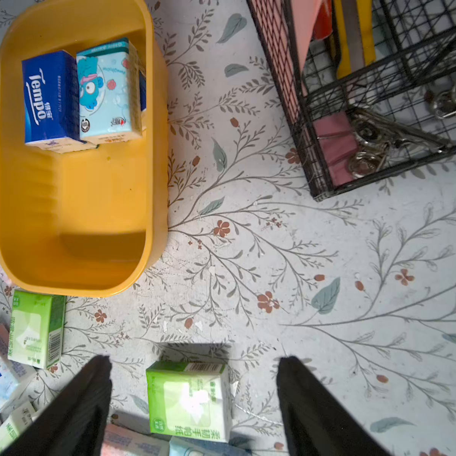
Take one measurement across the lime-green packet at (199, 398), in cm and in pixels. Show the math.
Real size ≈ 7.6 cm
Edge pixels: (147, 397), (230, 400)
Size in the image = √((230 - 147)² + (400 - 397)²) = 83 px
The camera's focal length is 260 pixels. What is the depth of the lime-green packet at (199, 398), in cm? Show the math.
Depth = focal length × real size / size in the image = 260 × 7.6 / 83 = 23.8 cm
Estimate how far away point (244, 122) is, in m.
0.249
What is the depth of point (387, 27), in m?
0.216
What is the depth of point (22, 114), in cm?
25.8
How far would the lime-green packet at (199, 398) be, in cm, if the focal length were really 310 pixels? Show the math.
Depth = focal length × real size / size in the image = 310 × 7.6 / 83 = 28.4 cm
